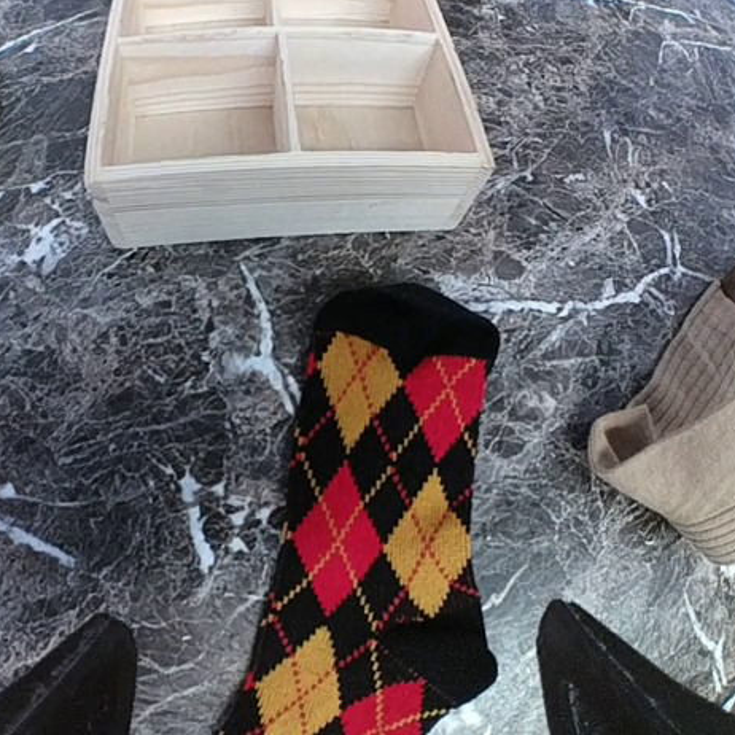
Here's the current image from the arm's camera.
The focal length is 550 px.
An arm moving in from the image's right side grabs the first object it reaches horizontally. Which is it, the argyle sock at (373, 643) or the tan-beige ribbed cloth sock at (732, 439)?
Options: the tan-beige ribbed cloth sock | the argyle sock
the tan-beige ribbed cloth sock
Turn this photo upside down. Is the gripper then to the right or left of the tan-beige ribbed cloth sock at (732, 439)?
Options: left | right
right
Would turning the camera right reduce the error in centring the pale compartmented tray at (220, 110)?
Options: no | yes
no
If the screen darkens row by row starting at the top, which of the tan-beige ribbed cloth sock at (732, 439) or the argyle sock at (373, 643) goes dark first?
Options: the argyle sock | the tan-beige ribbed cloth sock
the tan-beige ribbed cloth sock
